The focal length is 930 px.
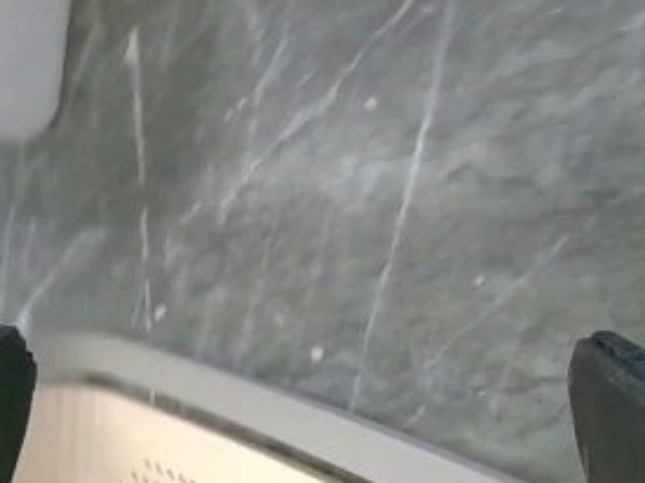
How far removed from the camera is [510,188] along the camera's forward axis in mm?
424

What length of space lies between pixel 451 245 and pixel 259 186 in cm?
12.2

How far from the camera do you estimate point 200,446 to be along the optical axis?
51.6cm

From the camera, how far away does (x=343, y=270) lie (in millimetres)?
472

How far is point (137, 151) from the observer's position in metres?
0.561

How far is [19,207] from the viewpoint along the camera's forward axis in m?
0.618

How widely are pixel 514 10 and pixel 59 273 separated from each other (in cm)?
33.1

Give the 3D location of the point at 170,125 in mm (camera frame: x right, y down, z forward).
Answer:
(-90, -69, 547)

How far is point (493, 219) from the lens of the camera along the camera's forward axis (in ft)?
1.403

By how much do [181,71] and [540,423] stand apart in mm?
289

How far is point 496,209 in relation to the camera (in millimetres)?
427

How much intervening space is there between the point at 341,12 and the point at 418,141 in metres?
0.086

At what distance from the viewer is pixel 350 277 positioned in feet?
1.540

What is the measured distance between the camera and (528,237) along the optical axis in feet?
1.370

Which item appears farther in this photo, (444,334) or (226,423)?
(226,423)

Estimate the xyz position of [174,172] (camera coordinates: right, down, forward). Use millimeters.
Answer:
(-86, -41, 542)

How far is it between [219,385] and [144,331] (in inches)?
2.55

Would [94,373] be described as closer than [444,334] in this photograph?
No

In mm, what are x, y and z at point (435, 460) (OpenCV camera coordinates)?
(53, 103, 436)

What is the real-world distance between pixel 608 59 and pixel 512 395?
0.155m

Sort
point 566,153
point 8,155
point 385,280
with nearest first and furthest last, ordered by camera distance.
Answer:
point 566,153 → point 385,280 → point 8,155

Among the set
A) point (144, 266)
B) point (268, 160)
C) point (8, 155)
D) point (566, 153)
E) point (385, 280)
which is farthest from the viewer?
point (8, 155)

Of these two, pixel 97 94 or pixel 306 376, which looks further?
pixel 97 94
